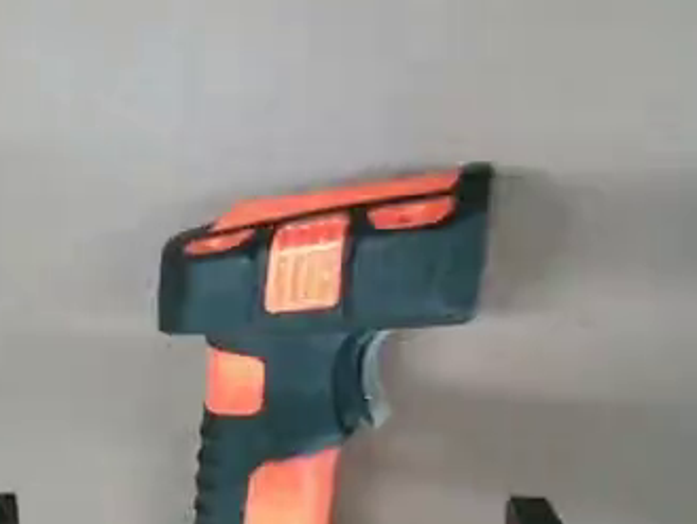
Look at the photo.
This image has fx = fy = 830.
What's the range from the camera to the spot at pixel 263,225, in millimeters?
233

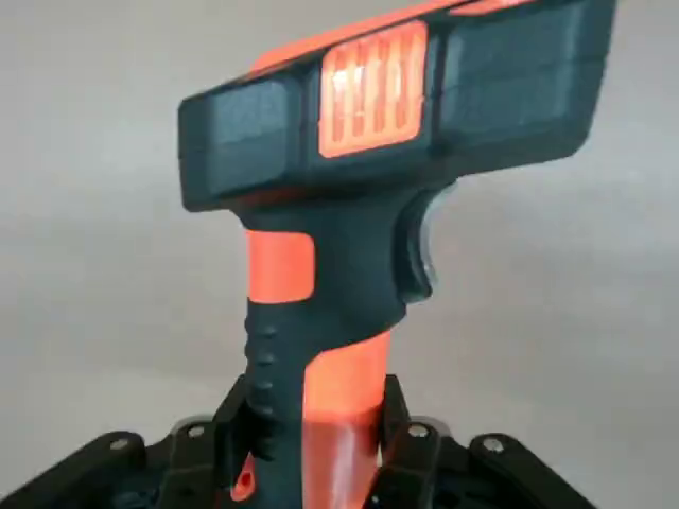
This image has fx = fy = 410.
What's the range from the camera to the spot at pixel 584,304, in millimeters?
393

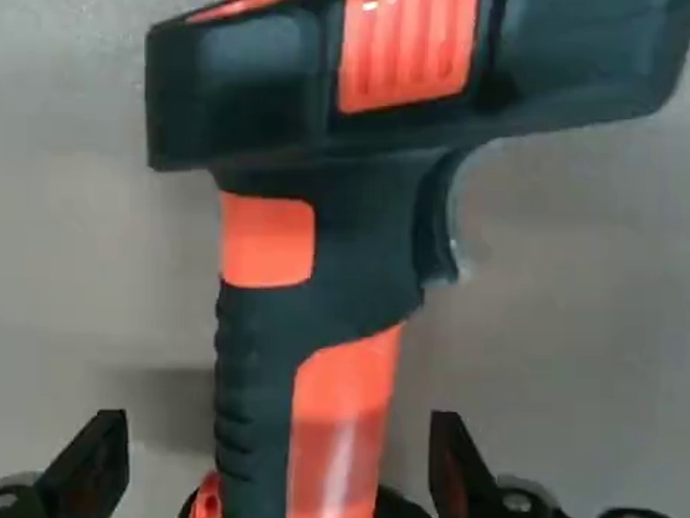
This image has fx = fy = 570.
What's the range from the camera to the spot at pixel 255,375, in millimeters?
127

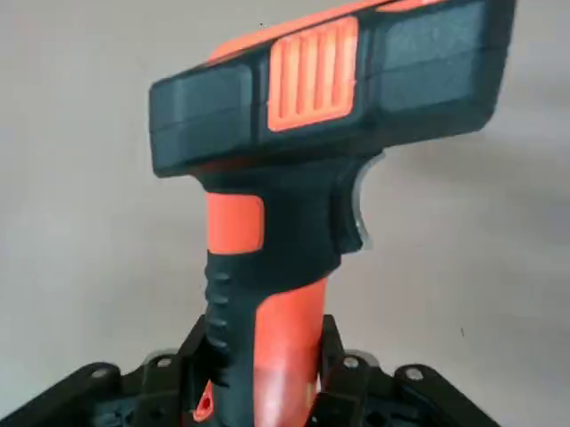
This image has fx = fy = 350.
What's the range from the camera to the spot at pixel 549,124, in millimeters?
350

